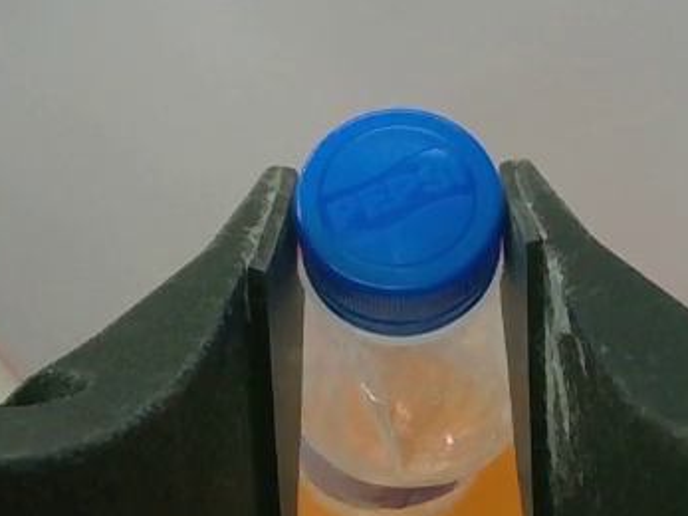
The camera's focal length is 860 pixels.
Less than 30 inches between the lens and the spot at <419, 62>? yes
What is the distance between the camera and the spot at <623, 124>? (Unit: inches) 19.0
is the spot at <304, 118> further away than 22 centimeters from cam yes
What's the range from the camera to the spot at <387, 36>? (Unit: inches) 19.6
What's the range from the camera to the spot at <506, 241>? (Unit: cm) 12.5
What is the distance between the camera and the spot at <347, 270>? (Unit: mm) 121
